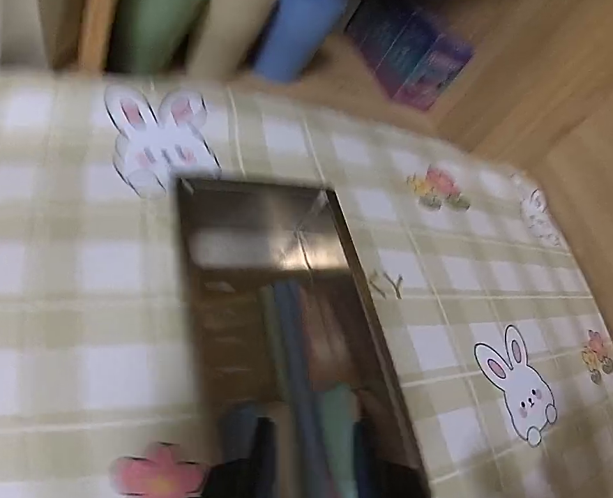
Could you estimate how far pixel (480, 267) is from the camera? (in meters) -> 0.356 m or so.
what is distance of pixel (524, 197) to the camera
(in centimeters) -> Its depth is about 49.1 cm.
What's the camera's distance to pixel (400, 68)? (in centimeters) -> The depth is 50.1 cm.
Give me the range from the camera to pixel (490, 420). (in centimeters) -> Maybe 25.8 cm.
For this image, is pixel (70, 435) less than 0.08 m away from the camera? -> no
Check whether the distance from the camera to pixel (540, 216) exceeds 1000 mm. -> no
